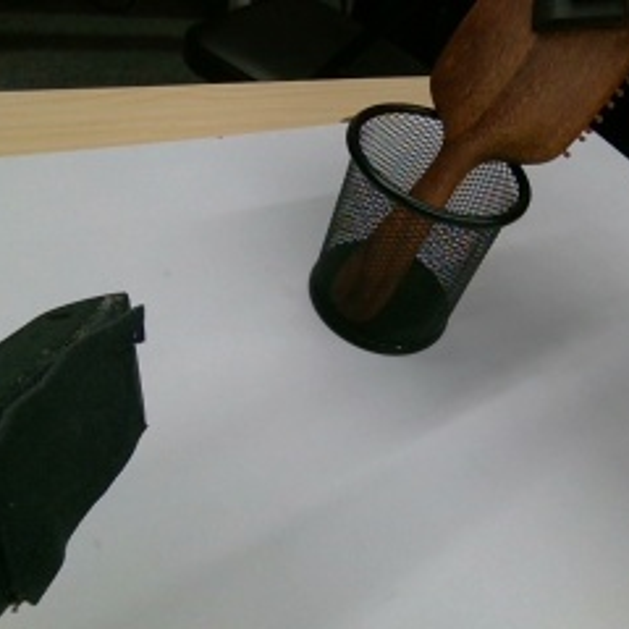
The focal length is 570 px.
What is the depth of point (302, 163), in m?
0.396
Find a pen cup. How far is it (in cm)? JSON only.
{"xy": [394, 137], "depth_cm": 28.7}
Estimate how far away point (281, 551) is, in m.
0.223
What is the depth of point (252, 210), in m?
0.350
